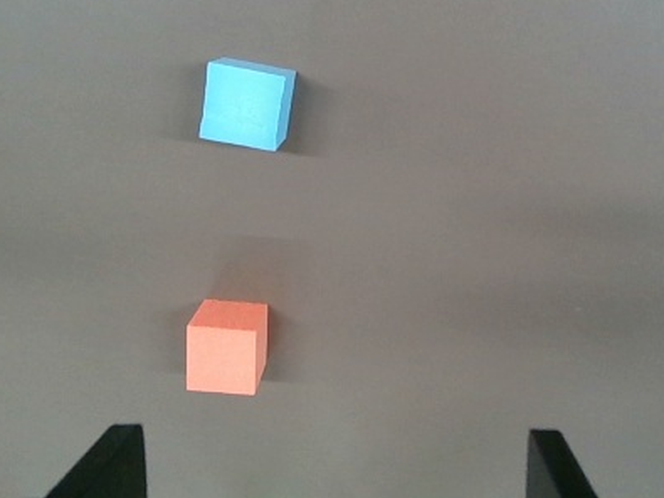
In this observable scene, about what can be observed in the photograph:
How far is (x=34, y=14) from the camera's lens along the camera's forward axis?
55.0cm

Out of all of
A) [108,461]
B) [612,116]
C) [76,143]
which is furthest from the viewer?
[76,143]

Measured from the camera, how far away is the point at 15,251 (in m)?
0.624

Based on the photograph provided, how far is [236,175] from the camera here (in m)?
0.586

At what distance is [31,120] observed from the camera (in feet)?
1.906

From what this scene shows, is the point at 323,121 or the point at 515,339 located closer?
the point at 323,121

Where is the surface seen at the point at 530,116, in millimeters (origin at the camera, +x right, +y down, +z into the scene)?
(173, -115, 549)

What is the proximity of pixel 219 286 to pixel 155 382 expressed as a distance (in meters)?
0.123

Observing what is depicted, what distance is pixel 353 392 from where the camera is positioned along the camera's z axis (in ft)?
2.135

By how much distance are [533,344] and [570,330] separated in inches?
1.48

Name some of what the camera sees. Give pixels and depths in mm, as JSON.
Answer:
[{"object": "blue block", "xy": [246, 103], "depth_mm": 506}, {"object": "orange block", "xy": [229, 349], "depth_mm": 579}]

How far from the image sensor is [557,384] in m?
0.633

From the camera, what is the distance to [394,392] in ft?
2.125

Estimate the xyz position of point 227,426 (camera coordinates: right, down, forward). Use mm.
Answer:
(-103, 177, 674)

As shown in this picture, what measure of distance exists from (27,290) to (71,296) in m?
0.041

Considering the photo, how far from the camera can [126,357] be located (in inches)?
25.76

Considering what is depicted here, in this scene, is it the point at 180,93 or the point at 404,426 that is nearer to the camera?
the point at 180,93

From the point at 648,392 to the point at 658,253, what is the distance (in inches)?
5.78
